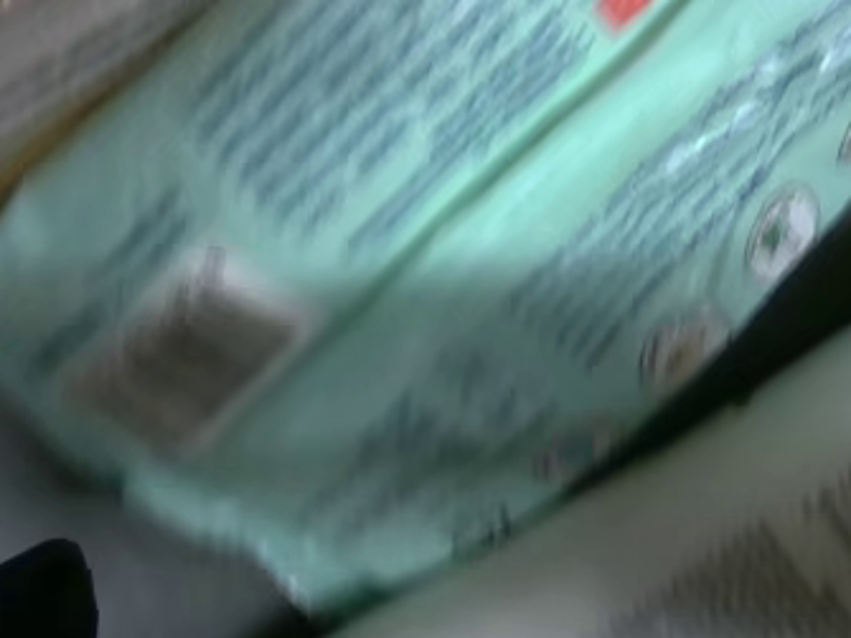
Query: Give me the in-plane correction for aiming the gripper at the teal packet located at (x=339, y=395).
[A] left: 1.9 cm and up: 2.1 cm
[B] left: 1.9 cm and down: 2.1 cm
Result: A
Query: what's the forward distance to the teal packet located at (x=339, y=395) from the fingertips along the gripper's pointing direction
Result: 0.9 cm
